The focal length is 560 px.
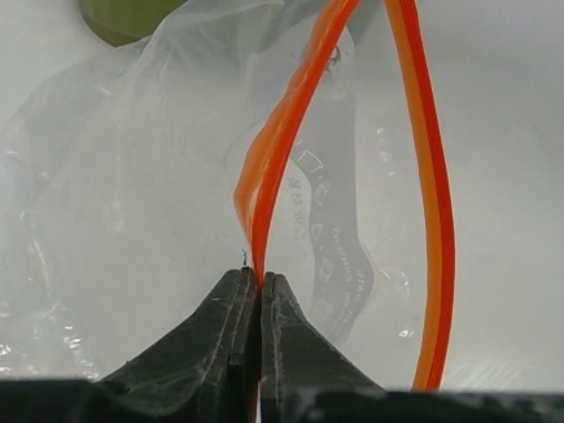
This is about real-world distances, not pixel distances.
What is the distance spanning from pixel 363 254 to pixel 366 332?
0.057 metres

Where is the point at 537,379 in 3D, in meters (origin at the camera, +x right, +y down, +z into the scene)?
(0.184, 0.121, 0.402)

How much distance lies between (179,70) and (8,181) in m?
0.141

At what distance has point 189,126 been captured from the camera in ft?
1.321

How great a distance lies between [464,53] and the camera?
546mm

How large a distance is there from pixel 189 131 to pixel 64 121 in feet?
0.285

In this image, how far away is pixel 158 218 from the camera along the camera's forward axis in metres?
0.366

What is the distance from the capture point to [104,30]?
42.9 centimetres

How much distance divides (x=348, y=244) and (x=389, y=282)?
0.041 meters

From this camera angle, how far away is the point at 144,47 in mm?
420

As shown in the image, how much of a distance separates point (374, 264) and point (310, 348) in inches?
12.74

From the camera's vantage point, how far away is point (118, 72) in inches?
16.58

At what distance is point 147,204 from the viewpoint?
368 mm

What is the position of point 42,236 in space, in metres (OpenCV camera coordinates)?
(-0.147, 0.015, 0.342)

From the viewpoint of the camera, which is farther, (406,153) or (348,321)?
(406,153)

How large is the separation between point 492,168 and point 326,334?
0.223m

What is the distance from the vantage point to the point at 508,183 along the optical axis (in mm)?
483

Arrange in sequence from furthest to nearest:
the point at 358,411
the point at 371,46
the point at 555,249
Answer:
the point at 371,46 > the point at 555,249 > the point at 358,411

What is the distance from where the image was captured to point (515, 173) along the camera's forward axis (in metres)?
0.490

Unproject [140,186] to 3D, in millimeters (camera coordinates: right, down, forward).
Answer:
(-94, -17, 372)

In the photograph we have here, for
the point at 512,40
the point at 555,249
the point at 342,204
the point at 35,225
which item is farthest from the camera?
the point at 512,40

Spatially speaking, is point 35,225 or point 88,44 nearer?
point 35,225

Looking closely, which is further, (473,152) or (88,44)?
(473,152)
